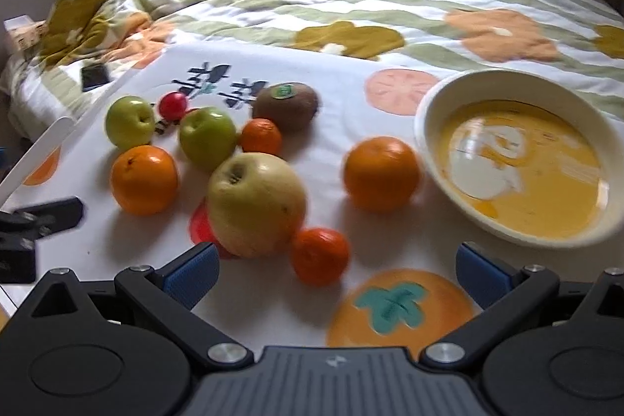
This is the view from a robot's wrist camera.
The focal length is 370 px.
If something were placed exactly halfway between the kiwi and the orange @ (380,169), would it appear to the left of the kiwi? no
A gripper sweeps horizontally across the image from the left edge to the right edge. Which does it pass first, the orange @ (380,169) or the kiwi? the kiwi
